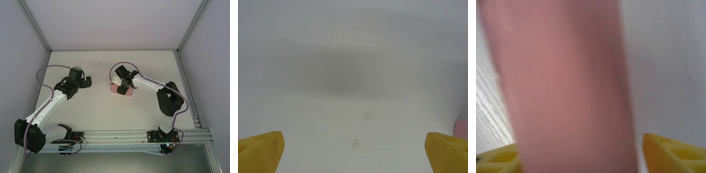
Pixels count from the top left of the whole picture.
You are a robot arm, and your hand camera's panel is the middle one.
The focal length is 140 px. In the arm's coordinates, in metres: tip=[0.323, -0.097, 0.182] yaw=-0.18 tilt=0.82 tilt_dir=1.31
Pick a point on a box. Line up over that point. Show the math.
Box: at (461, 128)
Going straight down, the gripper lands at: (346, 139)
Offset right in the image ≈ 0.215 m
Offset up in the image ≈ 0.019 m
Image right, in the arm's axes = (cos(yaw), sin(yaw)) = (cos(-0.18), sin(-0.18)) = (0.984, -0.179)
Image up, in the arm's axes = (-sin(yaw), cos(yaw)) = (0.179, 0.984)
Move = offset right × image right + offset up × image up = 0.215 × (0.984, -0.179) + 0.019 × (0.179, 0.984) = (0.215, -0.020) m
Goal = tip + move = (0.323, -0.097) + (0.215, -0.020) = (0.538, -0.117) m
Distance to move = √(0.215² + (-0.020)²) = 0.216 m
Lined up before moving (within 0.02 m)? 0.216 ≥ 0.02, so no
